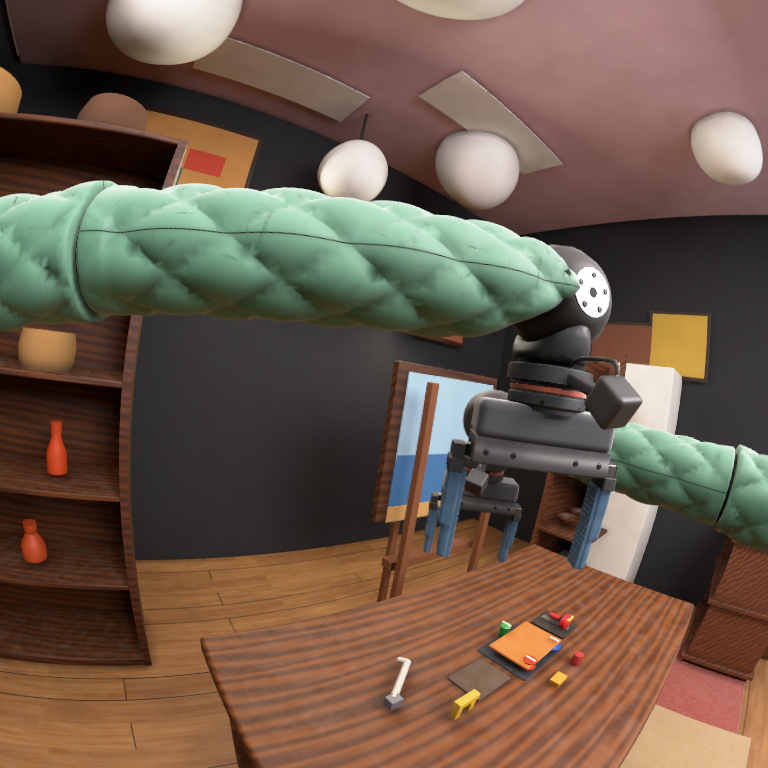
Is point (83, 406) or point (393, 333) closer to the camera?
point (83, 406)

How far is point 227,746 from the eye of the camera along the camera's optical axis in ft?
2.711

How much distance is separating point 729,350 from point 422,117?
9.348 feet

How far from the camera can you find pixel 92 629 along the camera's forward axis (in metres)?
1.112

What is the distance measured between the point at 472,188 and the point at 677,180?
1600mm

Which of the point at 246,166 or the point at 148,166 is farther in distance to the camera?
the point at 246,166

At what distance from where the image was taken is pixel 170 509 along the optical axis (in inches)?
80.42

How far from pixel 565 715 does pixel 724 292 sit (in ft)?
10.253

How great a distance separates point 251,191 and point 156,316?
7.073 ft

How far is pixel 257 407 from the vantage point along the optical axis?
2.357 meters

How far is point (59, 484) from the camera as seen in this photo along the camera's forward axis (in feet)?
3.194

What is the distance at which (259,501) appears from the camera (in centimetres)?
242.2

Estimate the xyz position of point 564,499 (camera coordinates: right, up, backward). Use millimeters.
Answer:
(1396, -893, -2547)

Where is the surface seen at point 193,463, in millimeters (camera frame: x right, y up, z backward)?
(-1217, -508, -2124)

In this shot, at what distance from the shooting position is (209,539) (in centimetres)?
221.4

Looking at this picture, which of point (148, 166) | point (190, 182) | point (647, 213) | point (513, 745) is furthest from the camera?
point (647, 213)

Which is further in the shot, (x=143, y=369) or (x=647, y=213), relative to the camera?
(x=647, y=213)

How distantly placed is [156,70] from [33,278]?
2646 millimetres

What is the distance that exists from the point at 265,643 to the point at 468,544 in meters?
1.469

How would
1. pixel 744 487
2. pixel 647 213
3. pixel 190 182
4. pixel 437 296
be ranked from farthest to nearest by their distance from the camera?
pixel 647 213
pixel 190 182
pixel 744 487
pixel 437 296

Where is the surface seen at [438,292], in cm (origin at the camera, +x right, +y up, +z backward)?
(3.1, 5.3, -20.8)

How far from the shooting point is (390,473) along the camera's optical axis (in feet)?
5.345

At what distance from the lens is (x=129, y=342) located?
105.4cm
